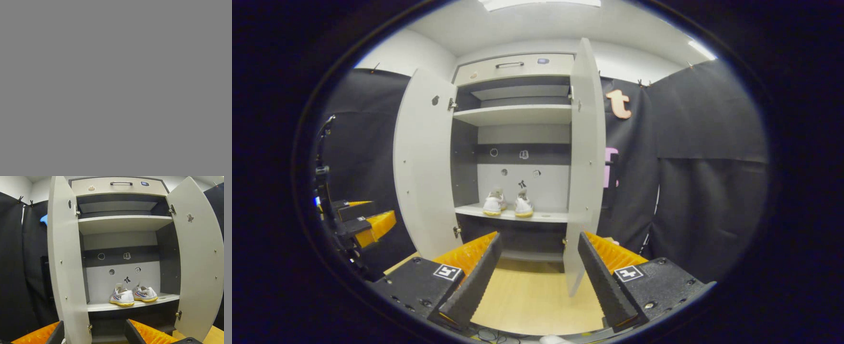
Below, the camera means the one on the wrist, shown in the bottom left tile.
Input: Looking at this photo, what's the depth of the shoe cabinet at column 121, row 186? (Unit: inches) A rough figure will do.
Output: 19 inches
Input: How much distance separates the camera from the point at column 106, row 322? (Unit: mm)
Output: 607 millimeters
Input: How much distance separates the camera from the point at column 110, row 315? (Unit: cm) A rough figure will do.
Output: 68 centimeters
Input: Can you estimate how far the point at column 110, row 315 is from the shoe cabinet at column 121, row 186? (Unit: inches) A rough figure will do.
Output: 33 inches
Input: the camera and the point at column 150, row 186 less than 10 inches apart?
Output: no
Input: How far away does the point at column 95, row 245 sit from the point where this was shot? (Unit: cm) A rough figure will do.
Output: 74 centimeters
